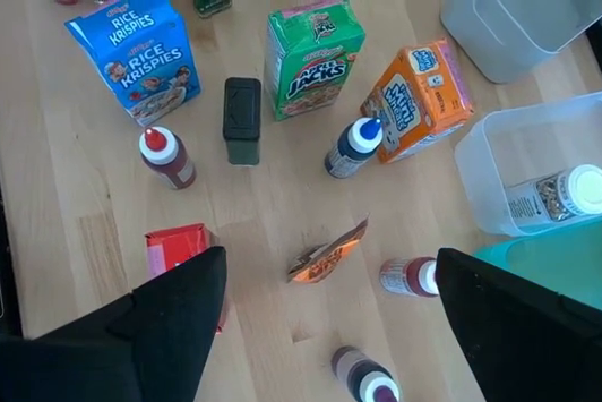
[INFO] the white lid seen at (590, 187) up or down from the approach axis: down
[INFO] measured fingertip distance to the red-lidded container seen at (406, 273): 24 centimetres
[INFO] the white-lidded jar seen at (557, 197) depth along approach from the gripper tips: 22 centimetres
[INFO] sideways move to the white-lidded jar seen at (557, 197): right 22 centimetres
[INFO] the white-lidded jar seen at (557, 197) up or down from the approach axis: down
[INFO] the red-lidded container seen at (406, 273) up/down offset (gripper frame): down 12 centimetres
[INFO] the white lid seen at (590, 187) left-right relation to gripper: right
